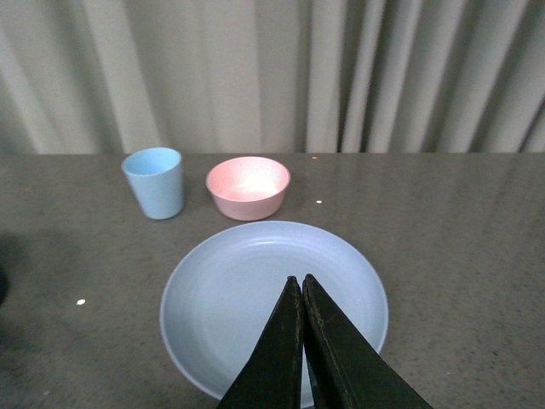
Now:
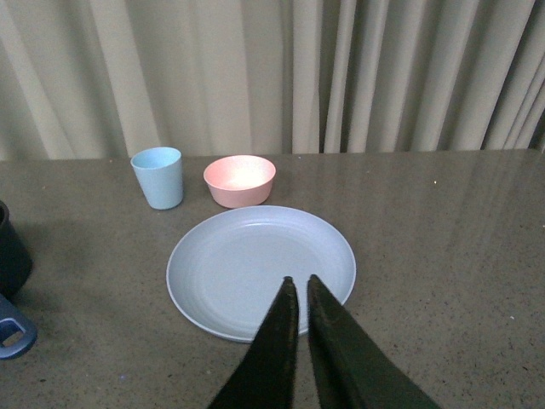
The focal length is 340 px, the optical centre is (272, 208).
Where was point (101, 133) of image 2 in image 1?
[95, 126]
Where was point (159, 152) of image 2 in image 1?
[156, 154]
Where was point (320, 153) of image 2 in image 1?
[338, 153]
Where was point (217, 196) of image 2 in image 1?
[222, 206]
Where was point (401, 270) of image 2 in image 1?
[438, 306]
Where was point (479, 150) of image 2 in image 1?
[518, 152]
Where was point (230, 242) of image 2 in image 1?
[236, 265]
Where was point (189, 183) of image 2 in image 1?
[191, 187]
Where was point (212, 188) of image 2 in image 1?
[216, 198]
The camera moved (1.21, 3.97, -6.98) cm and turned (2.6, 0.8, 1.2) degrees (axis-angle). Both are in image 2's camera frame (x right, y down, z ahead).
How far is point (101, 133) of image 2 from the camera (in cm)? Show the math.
In image 1: (95, 126)
Lens distortion: small
Corrected for the turn = (95, 126) rotated by (-2.6, -0.8, -1.2) degrees = (89, 145)
Shift in x = 89 - 101 = -12 px
Pixels from centre = 89 - 272 = -183 px
Depth = (focal length * move right - pixels from centre * move ahead) / shift = (340 * 1.21 - (-183) * (-6.98)) / (-12) = (411.4 - 1277.34) / (-12) = -865.94 / (-12) = 72.2 cm
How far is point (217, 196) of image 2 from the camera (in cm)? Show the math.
In image 1: (222, 206)
Lens distortion: small
Corrected for the turn = (222, 206) rotated by (-2.6, -0.8, -1.2) degrees = (217, 223)
Shift in y = 223 - 196 = 27 px
Pixels from centre = 223 - 208 = 15 px
Depth = (focal length * move down - pixels from centre * move ahead) / shift = (340 * 3.97 - 15 * (-6.98)) / 27 = (1349.8 - (-104.7)) / 27 = 1454.5 / 27 = 53.9 cm
